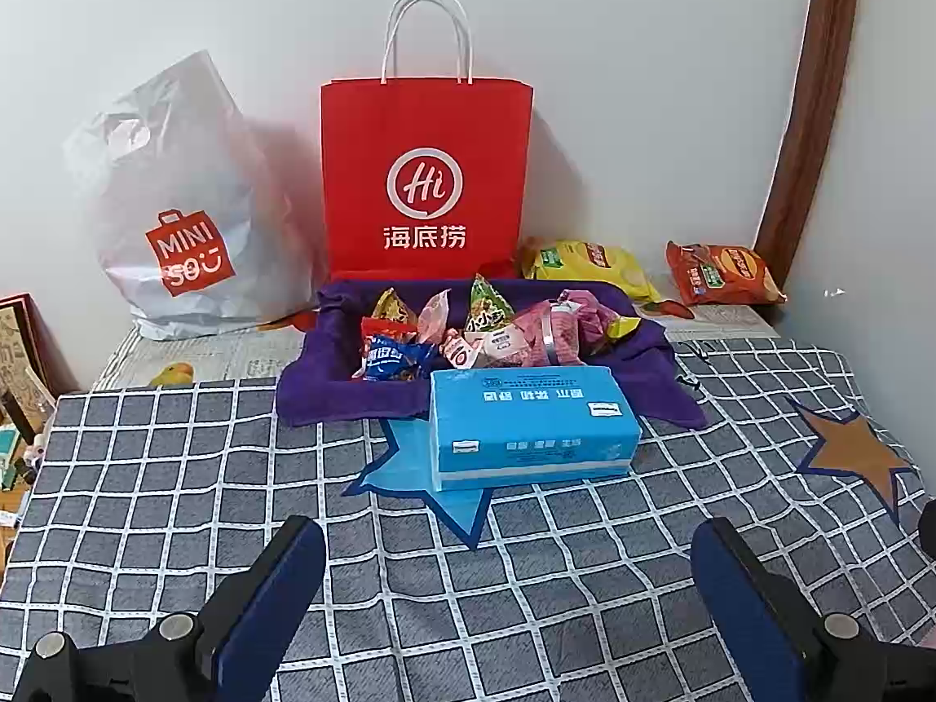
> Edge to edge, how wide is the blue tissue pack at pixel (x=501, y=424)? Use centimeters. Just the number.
9.1
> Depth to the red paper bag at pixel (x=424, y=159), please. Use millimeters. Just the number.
499
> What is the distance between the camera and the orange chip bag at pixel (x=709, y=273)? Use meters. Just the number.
0.690
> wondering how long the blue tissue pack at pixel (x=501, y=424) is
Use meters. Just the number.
0.156
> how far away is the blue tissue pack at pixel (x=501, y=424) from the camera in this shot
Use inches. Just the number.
14.2
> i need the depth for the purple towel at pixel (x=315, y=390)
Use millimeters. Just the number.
407
